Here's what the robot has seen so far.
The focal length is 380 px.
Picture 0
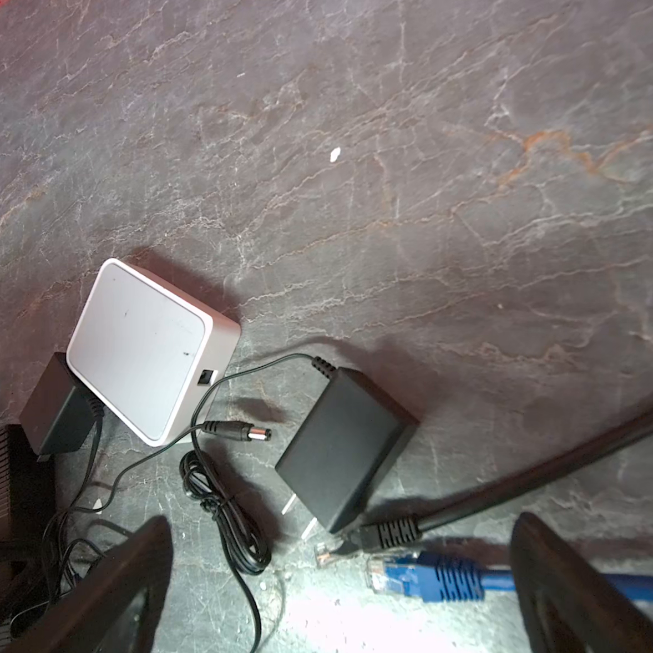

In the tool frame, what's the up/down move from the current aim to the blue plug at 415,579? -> Looks like 5.3 centimeters down.
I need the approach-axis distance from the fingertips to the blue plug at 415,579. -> Close to 2.2 centimeters.
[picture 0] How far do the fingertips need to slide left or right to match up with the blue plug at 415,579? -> It's 3.1 centimeters right.
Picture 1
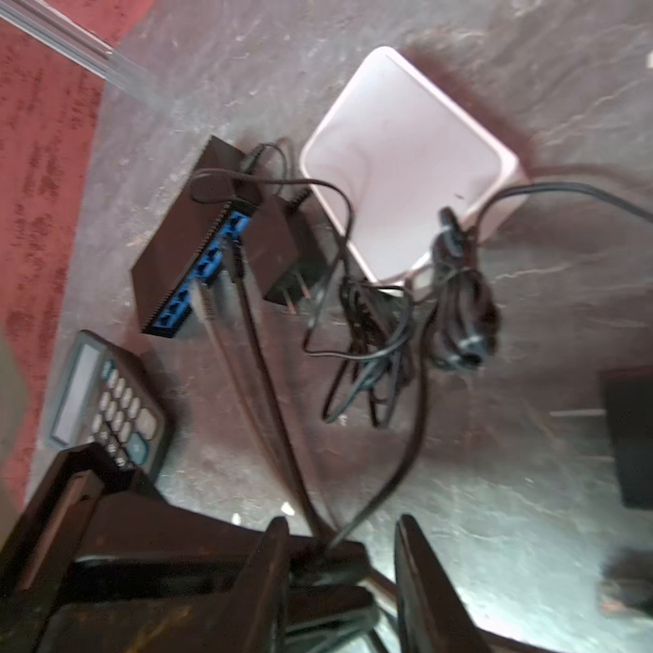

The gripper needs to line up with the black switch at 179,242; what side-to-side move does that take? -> 11.5 centimeters left, roughly.
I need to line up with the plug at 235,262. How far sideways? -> My estimate is 6.5 centimeters left.
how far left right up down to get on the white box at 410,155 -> 3.5 centimeters right and 7.5 centimeters up to line up with the white box at 410,155.
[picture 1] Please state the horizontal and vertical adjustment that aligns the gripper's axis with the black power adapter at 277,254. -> That's 3.1 centimeters left and 2.5 centimeters up.
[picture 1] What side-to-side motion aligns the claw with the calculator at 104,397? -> For the calculator at 104,397: 20.0 centimeters left.
